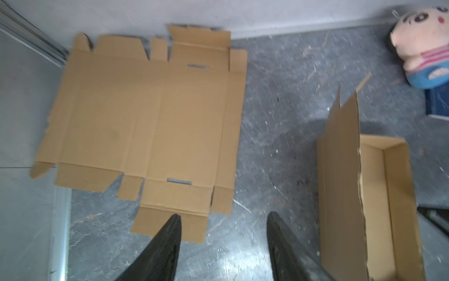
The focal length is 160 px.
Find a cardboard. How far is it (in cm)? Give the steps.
Position in the image: (145, 119)
Opposite edges: (50, 113), (238, 140)
Size in pixels = √((238 − 50)² + (140 − 113)²) = 190 px
Real size ≈ 45.9 cm
Distance = focal length × real size ÷ size in pixels = 160 × 45.9 ÷ 190 = 38.7 cm
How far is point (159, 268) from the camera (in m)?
0.07
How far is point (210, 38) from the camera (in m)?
0.39
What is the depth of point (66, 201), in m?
0.35
